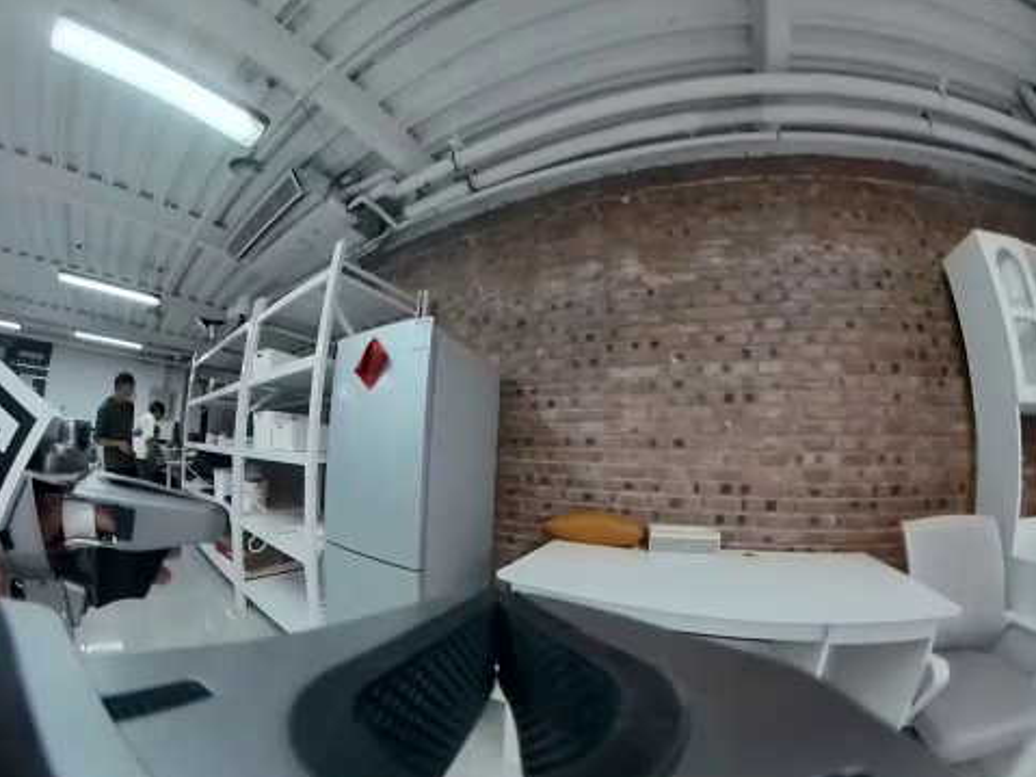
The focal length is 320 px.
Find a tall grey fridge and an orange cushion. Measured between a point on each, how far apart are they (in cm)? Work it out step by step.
Tall grey fridge: pixel (416, 412), depth ≈ 103.8 cm
Orange cushion: pixel (613, 531), depth ≈ 114.2 cm
Offset across the image ≈ 81.1 cm
Depth offset = 114.2 - 103.8 = 10.4 cm
Distance = sqrt(offset across the image^2 + depth offset^2) = sqrt(81.1^2 + 10.4^2) = 81.8 cm
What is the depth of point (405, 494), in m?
1.028
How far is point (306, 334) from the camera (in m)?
2.028
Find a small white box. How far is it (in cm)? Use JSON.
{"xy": [665, 537], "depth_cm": 105.4}
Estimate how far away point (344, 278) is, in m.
1.374
